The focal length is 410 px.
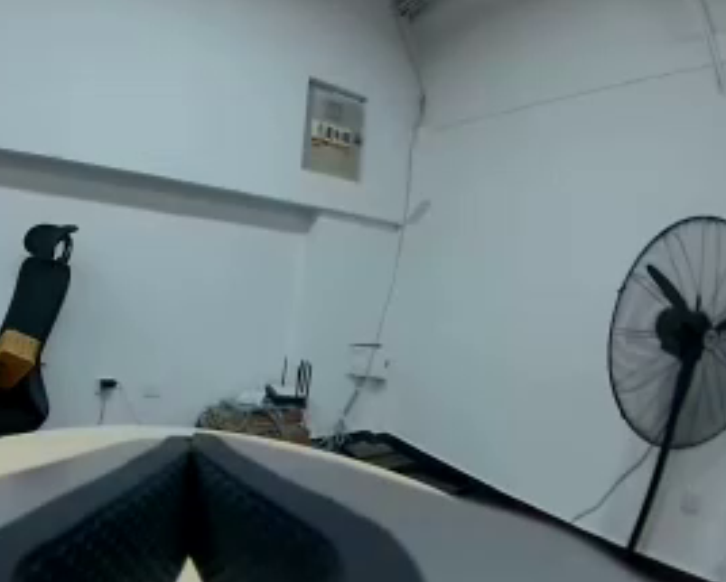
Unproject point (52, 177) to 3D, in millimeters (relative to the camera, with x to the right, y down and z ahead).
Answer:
(-1360, -507, 1426)

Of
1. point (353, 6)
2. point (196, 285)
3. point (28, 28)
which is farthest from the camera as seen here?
point (353, 6)

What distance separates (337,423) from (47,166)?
88.70 inches

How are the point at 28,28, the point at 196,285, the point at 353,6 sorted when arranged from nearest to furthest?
the point at 28,28 → the point at 196,285 → the point at 353,6

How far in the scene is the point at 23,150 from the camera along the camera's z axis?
1239 millimetres

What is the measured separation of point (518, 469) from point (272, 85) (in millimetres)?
2381

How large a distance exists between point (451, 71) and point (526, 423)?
2078 mm

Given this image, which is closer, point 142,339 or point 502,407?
point 142,339

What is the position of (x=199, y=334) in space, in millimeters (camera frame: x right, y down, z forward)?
(-836, 246, 2047)

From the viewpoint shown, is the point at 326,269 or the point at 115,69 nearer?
the point at 115,69

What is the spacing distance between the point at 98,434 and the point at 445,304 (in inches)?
84.93

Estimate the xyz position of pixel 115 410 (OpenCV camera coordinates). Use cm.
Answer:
(-118.9, 65.2, 179.0)

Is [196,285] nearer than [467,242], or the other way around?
[196,285]

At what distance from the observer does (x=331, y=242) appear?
2.481 m

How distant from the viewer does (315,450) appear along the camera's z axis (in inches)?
34.04

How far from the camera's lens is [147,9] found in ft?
4.982

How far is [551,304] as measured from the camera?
2.159 metres

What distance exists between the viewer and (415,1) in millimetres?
2565

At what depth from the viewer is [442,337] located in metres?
2.574

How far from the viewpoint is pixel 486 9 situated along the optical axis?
235.4 cm

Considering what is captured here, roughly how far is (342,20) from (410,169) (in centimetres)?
105.9

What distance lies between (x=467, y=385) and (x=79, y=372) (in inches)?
81.20

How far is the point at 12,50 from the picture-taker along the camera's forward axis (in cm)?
112.3
